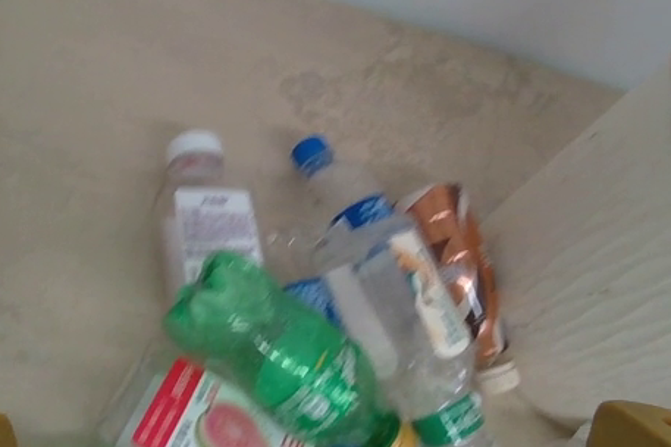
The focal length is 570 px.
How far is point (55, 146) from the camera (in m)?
0.401
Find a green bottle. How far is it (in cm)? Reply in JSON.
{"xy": [284, 366], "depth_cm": 29.0}
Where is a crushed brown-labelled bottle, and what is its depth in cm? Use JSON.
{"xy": [452, 263], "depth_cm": 42.8}
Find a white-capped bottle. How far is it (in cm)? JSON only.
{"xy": [203, 205], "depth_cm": 37.7}
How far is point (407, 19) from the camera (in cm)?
67.4
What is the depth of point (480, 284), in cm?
42.7
